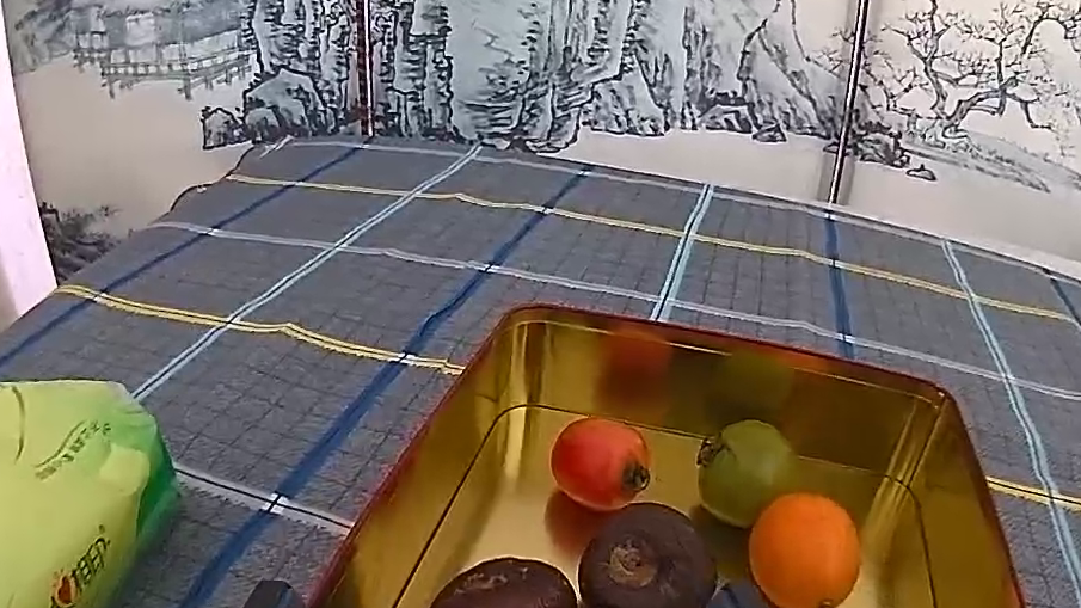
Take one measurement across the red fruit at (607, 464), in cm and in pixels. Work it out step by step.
Physical size ≈ 3.4 cm
Edge pixels: (550, 464), (650, 464)
Size in pixels = 650 - 550 = 100 px
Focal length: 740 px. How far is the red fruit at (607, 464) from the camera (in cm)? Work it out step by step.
Distance from the camera = focal length * physical size / size in pixels = 740 * 3.4 / 100 = 25.2 cm
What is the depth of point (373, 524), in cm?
18.6
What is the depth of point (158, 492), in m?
0.225
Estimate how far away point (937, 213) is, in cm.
66.3
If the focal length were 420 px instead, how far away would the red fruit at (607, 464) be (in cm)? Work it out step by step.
Distance from the camera = focal length * physical size / size in pixels = 420 * 3.4 / 100 = 14.3 cm
